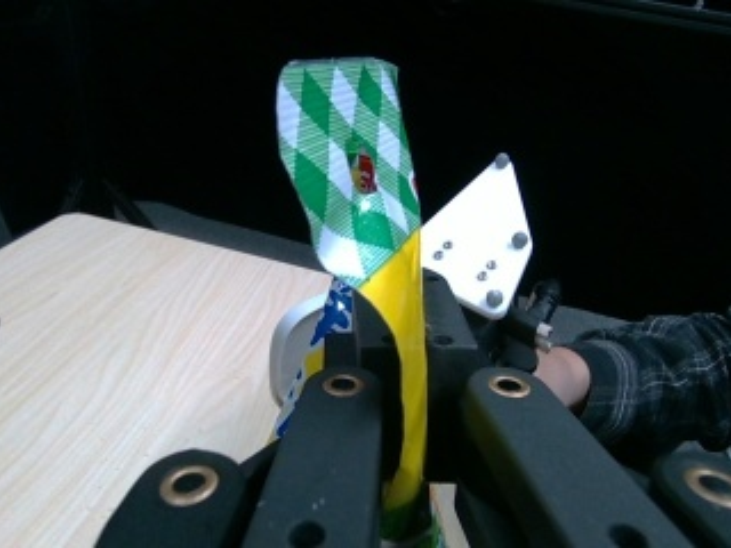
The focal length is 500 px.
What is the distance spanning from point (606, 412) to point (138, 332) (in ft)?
1.434

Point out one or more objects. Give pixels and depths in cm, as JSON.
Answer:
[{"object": "pouch", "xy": [371, 229], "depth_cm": 7.5}, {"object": "counter", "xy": [94, 343], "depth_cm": 48.8}, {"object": "plaid sleeve", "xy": [713, 366], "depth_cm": 38.9}]

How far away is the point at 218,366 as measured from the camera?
48.9 cm

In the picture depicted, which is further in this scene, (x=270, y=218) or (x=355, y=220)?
(x=270, y=218)

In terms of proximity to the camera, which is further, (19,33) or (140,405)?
(19,33)

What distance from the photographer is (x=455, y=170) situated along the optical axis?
1.412 metres

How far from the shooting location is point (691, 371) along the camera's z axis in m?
0.382

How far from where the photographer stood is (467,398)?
7.2cm

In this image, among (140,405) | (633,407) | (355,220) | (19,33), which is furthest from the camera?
(19,33)

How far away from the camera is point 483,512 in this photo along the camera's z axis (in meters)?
0.069

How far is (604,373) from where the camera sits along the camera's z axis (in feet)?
1.129

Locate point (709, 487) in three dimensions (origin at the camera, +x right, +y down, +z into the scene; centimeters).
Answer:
(3.9, 2.4, 5.7)

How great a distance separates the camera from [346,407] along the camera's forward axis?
0.068 metres

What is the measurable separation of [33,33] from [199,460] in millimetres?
1640

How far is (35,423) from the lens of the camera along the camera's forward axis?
0.400m

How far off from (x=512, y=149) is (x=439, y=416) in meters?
1.380

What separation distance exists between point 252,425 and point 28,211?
149.8 cm

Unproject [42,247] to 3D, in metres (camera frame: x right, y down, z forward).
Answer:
(-0.407, -0.034, 0.611)
